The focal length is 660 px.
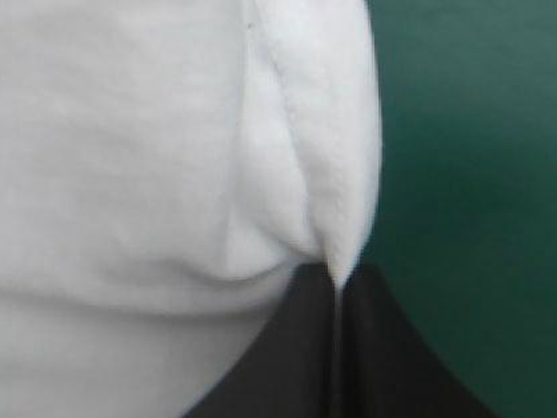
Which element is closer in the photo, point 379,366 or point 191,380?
point 379,366

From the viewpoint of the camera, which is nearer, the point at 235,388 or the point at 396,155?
the point at 235,388

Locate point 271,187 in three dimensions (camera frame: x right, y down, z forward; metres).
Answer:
(-0.001, -0.004, 0.121)

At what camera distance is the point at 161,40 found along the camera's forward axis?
115 mm

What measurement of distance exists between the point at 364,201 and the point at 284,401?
0.156ft

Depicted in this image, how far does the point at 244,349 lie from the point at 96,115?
5.5cm

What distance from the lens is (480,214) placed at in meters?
0.130

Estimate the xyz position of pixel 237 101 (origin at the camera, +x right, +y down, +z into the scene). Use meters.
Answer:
(-0.007, -0.019, 0.119)

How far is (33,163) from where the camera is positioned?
12.7cm

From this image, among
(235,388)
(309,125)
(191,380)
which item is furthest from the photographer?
(191,380)

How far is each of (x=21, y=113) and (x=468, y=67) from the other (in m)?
0.082

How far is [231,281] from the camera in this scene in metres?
0.132

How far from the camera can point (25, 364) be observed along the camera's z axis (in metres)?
0.143

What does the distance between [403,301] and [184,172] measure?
5.3 cm

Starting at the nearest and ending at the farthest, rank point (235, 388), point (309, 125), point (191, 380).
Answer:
point (235, 388), point (309, 125), point (191, 380)

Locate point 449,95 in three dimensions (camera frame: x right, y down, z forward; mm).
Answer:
(32, -21, 120)

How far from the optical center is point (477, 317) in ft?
0.456

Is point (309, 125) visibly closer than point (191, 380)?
Yes

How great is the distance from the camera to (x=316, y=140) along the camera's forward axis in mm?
116

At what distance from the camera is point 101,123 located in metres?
0.123

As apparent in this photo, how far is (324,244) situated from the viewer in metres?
0.121

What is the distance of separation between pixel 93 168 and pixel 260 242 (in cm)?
3.4
